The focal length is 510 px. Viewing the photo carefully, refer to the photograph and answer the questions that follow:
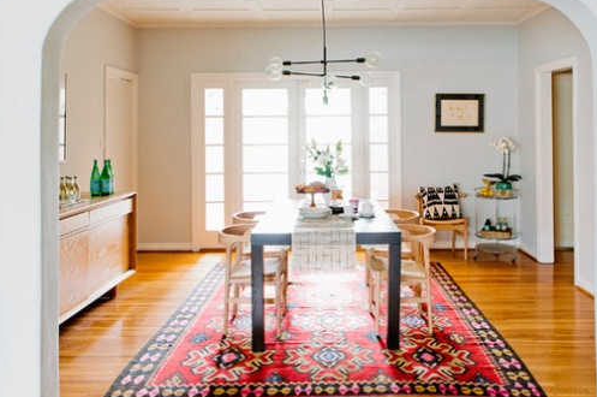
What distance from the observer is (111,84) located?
19.5 ft

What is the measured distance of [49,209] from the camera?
2235 millimetres

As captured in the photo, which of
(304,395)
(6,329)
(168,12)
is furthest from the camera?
(168,12)

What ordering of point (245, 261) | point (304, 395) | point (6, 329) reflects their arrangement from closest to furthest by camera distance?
point (6, 329) < point (304, 395) < point (245, 261)

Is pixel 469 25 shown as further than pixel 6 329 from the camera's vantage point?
Yes

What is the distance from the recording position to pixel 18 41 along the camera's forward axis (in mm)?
2119

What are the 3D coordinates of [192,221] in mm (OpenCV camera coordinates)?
(-1380, 308, 6698)

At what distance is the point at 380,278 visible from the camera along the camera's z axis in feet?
11.2

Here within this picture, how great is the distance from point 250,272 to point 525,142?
4.23m

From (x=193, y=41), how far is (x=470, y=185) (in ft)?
13.1

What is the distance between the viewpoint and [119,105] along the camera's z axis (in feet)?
20.3

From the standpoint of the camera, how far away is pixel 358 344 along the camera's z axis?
3.31 meters

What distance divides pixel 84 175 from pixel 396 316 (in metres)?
3.56

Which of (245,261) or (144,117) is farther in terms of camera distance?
(144,117)

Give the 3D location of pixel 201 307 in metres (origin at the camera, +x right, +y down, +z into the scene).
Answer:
(-0.81, 0.91, 4.25)

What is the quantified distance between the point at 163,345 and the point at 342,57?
14.4ft

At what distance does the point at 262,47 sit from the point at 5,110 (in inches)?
187

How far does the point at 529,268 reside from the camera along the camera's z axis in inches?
211

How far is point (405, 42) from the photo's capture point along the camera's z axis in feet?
21.2

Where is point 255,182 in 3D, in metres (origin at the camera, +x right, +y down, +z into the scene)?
(-0.56, -0.21, 6.66)

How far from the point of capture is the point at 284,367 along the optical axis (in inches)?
117

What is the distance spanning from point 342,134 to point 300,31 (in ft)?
4.56

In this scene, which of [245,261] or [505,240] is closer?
[245,261]
